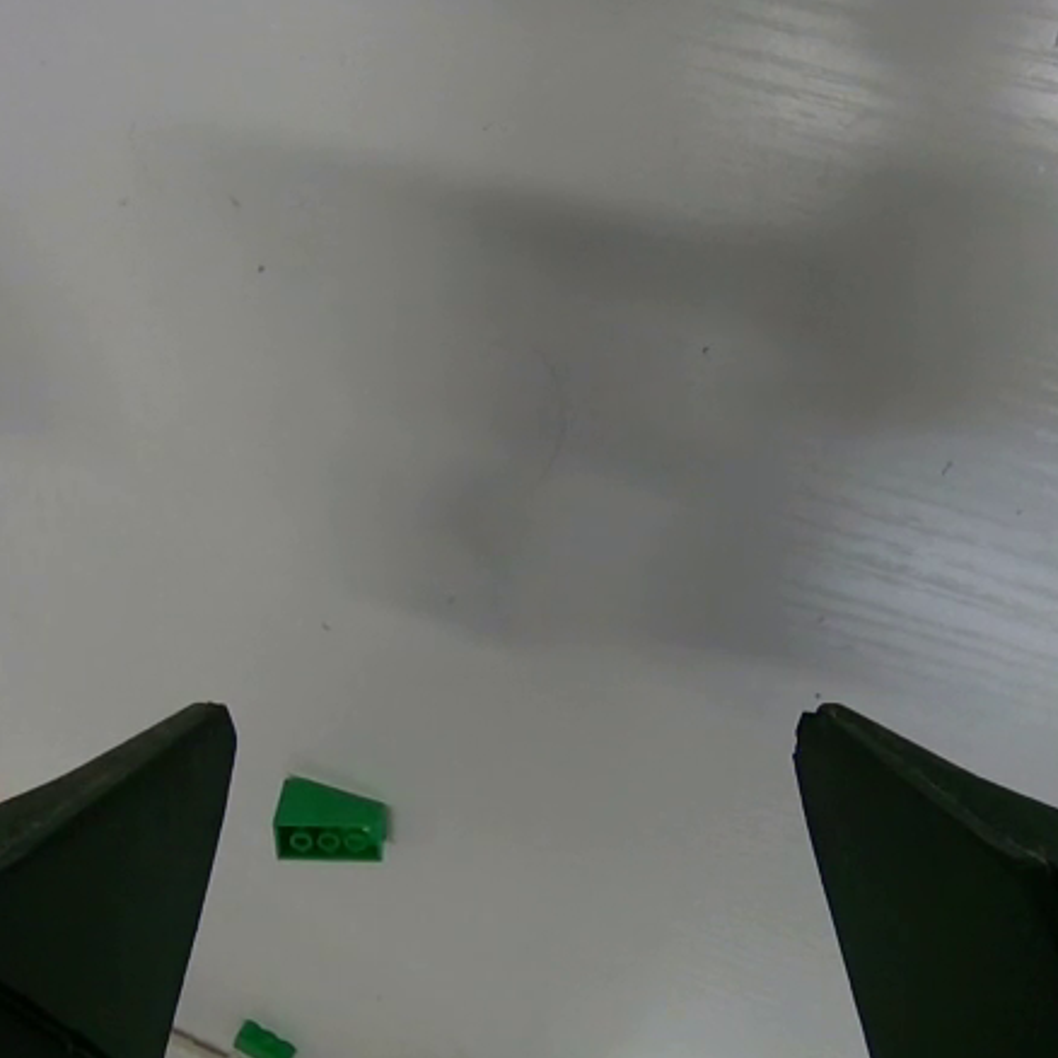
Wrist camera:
If the image is split into two equal columns numbered 0 and 1 from the right, which holds the green lego at x=322, y=822, column 0 or column 1? column 1
A card covers exactly one half of the image, right or left. Which half must it be if the green lego at x=322, y=822 is showing? right
